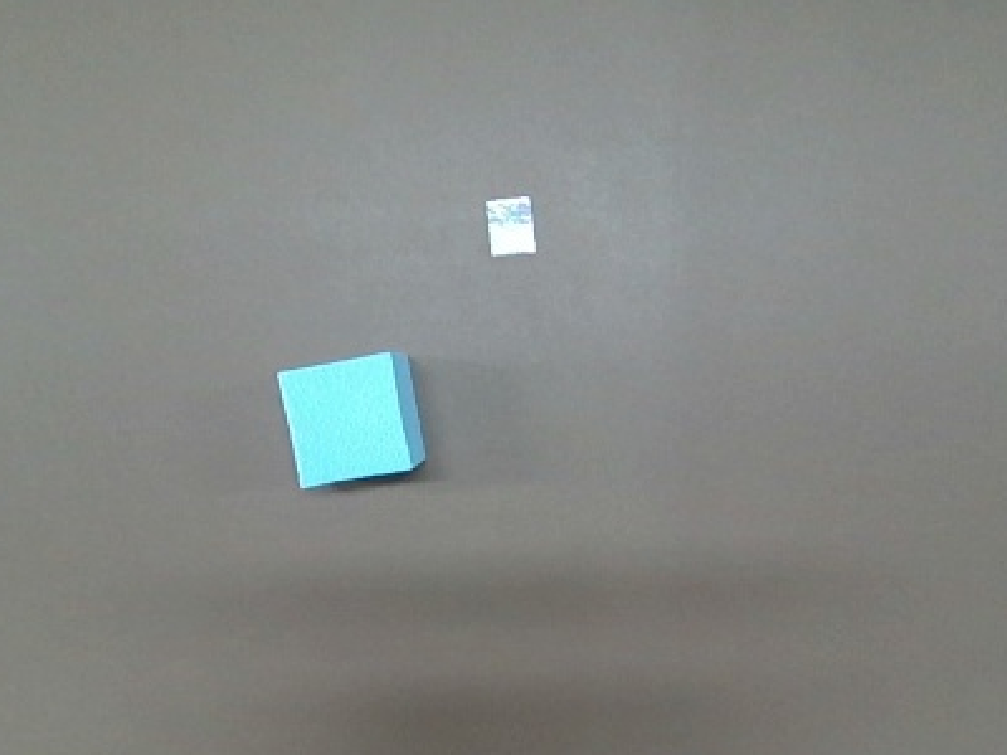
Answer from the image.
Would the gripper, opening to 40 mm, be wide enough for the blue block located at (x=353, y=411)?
no
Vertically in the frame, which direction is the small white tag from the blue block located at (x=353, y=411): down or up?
up
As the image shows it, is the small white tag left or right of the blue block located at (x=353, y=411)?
right
